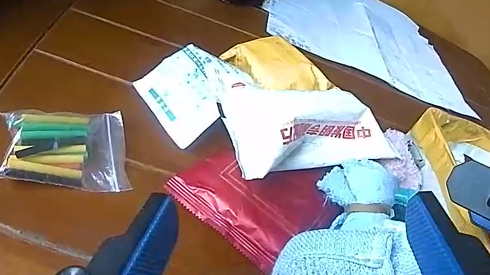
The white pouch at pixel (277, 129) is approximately 4.4cm in width.
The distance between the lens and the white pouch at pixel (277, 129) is 19.2cm.
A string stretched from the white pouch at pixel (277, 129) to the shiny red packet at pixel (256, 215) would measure 4.5cm.
